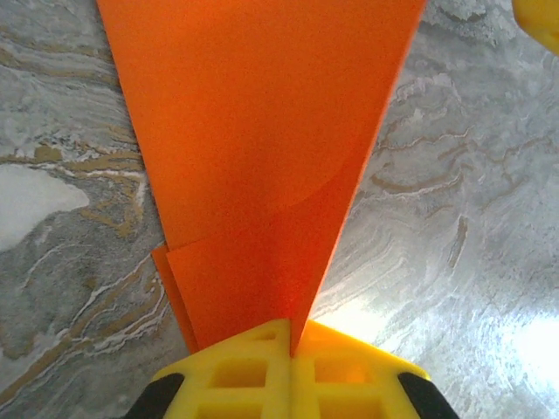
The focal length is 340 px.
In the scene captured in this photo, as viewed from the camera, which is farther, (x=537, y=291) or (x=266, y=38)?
(x=537, y=291)

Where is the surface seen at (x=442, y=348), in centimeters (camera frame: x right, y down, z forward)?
(6.0, 5.3, 12.9)

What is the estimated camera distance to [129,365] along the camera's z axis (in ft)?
0.271

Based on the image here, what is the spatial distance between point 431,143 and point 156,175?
113mm

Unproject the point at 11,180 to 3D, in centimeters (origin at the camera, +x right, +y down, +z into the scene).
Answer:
(-6.3, -0.7, 7.8)

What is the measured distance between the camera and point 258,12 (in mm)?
99

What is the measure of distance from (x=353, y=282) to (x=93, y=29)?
0.108 metres

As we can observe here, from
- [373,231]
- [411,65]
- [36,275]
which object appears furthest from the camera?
[411,65]

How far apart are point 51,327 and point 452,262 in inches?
5.40

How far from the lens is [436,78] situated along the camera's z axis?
156 mm

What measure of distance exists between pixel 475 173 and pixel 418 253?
0.055 meters

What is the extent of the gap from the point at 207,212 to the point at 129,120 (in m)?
0.033

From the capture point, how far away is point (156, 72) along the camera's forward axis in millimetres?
92

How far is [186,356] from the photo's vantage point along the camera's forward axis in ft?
0.291

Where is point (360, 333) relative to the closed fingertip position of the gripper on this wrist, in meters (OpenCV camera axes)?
(0.024, 0.006, 0.021)

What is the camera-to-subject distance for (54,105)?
0.279 ft

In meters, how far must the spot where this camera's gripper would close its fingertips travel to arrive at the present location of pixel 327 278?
0.026

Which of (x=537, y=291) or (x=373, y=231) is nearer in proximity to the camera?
(x=373, y=231)

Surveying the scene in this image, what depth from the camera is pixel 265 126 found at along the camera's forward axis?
0.095 m

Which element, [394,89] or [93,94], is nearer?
[93,94]

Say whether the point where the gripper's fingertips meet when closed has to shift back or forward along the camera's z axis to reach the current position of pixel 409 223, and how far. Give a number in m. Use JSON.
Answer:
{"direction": "forward", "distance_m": 0.039}

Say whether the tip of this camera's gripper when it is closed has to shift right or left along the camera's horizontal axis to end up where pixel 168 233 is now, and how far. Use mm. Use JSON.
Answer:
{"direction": "left", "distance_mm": 32}

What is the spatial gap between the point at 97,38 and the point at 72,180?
4.0cm

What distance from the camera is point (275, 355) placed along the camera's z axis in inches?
2.74

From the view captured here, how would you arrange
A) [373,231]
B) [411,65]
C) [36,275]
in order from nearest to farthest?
1. [36,275]
2. [373,231]
3. [411,65]

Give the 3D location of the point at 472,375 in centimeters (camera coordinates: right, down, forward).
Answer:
(7.4, 6.5, 13.3)

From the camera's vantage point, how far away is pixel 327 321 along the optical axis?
10.9 centimetres
